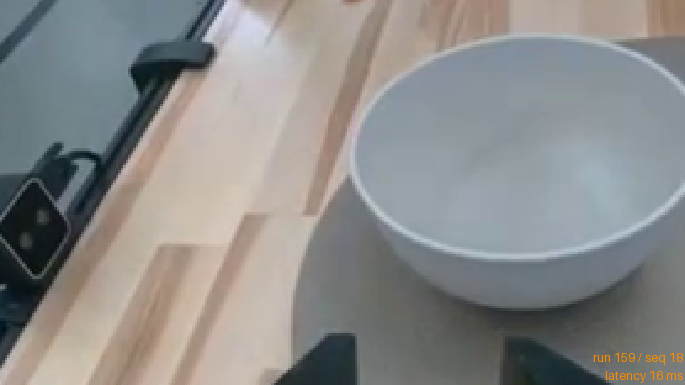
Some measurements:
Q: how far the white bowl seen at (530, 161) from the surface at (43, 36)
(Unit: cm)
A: 225.4
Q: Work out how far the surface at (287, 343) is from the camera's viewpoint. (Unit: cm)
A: 36.4
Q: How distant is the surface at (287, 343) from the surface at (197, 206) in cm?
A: 12.4
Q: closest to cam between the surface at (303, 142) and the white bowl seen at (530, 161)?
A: white bowl seen at (530, 161)
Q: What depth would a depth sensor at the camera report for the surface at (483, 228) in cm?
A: 39.2
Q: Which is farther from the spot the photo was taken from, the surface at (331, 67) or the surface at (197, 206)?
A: surface at (331, 67)
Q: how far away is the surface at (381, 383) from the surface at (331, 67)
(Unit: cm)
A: 26.2
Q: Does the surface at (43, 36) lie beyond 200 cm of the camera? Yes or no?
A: yes
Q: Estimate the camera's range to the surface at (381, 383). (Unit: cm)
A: 33.4
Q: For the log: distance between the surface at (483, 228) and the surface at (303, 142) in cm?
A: 13.8
